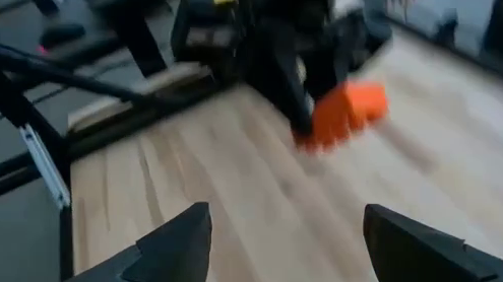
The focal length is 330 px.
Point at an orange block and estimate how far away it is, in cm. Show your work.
Pixel: (353, 106)
Edge pixels: (294, 141), (383, 88)
Apparent span = sqrt((383 - 294)^2 + (141 - 88)^2) = 104 px
Real span: about 7.0 cm
Depth = focal length * real span / apparent span = 330 * 7.0 / 104 = 22.2 cm
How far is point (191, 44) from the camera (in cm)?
22.9
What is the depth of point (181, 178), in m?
0.556
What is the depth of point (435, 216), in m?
0.413
